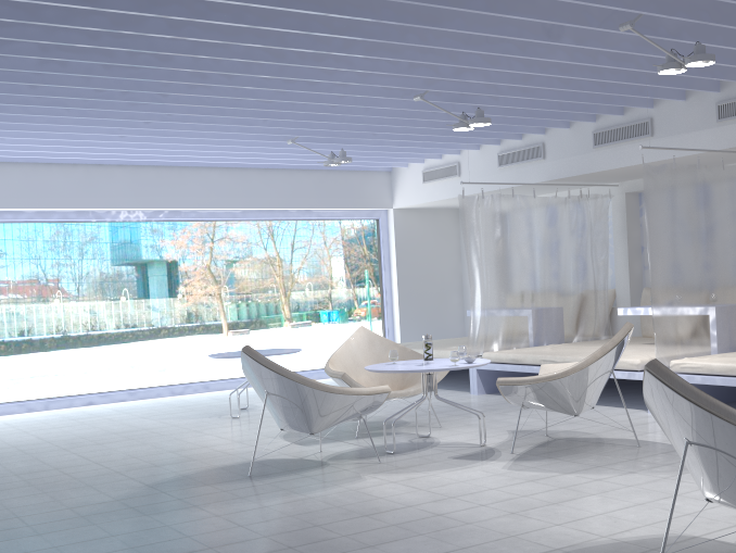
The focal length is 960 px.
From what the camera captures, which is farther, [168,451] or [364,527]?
[168,451]

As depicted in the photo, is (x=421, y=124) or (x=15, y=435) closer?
(x=15, y=435)

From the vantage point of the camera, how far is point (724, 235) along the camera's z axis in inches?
293

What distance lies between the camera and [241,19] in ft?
16.8

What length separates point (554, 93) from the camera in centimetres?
764

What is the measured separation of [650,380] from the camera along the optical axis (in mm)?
3184

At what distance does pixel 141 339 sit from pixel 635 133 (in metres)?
6.58

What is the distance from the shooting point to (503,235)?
357 inches

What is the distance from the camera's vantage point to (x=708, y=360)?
22.1 ft

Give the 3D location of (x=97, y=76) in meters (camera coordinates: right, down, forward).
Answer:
(-1.68, -1.24, 6.17)

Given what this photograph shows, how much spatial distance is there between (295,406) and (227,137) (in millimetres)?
3932

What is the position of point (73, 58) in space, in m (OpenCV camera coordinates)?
(-1.70, -1.26, 5.73)

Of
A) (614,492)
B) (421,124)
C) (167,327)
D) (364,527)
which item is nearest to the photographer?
(364,527)

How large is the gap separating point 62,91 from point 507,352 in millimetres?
4258

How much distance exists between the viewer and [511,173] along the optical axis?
9881 millimetres

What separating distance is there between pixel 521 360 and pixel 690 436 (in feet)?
16.9

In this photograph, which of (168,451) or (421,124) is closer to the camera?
(168,451)

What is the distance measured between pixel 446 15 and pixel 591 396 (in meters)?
2.36

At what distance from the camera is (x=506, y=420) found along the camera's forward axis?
7107 mm

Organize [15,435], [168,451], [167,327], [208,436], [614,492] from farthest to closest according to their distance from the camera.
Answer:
[167,327] → [15,435] → [208,436] → [168,451] → [614,492]

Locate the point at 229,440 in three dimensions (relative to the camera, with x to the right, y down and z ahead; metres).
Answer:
(-1.00, 1.19, 7.01)

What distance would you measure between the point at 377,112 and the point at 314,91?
1.18m

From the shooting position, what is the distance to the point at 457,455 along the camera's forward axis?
580cm
